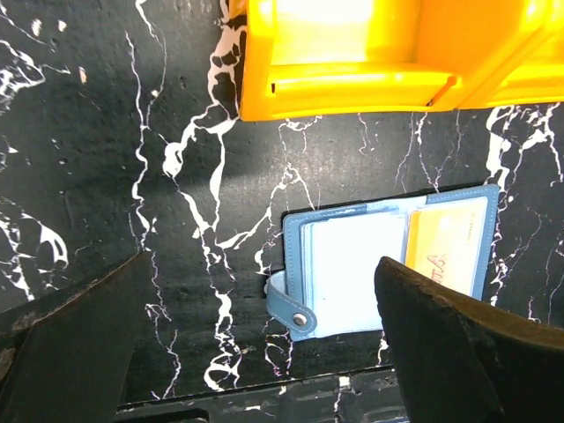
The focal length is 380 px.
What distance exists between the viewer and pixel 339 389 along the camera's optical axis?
32.7cm

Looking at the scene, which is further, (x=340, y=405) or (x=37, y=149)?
(x=340, y=405)

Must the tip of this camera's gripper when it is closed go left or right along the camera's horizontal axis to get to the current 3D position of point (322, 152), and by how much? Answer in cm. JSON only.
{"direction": "right", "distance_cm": 3.4}

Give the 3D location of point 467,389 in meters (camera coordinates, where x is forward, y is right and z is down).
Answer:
(0.080, 0.039, 0.037)

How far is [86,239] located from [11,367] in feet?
0.564

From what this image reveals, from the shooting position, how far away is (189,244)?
0.797 feet

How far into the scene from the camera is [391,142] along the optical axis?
0.820ft

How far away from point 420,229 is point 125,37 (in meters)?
0.219

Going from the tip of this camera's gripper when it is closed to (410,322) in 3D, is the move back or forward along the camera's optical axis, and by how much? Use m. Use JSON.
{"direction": "back", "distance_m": 0.037}

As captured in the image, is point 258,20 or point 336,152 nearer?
point 258,20

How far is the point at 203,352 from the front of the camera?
0.276 metres

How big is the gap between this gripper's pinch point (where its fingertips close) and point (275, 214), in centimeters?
10.2

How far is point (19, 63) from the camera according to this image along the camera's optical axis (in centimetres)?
18.6

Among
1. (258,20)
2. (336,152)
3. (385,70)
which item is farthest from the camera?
(336,152)

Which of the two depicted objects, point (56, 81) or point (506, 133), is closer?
point (56, 81)

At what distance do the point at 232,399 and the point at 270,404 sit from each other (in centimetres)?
3.4

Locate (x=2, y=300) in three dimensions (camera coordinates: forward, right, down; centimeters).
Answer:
(22.7, -17.4, 5.6)

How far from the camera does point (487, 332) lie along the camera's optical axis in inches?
2.95

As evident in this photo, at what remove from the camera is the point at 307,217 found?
25.3 centimetres

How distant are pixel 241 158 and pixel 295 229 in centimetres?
6.0

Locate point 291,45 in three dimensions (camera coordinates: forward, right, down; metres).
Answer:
(0.210, 0.005, -0.091)

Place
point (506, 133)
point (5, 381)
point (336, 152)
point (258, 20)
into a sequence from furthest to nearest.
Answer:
point (506, 133) > point (336, 152) > point (258, 20) > point (5, 381)

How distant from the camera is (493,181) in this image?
281 mm

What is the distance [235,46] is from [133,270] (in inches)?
5.41

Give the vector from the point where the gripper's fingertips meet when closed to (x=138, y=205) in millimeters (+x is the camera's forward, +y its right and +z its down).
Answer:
(77, -77, -23)

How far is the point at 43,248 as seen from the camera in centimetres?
22.1

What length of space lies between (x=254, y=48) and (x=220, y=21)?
0.241 feet
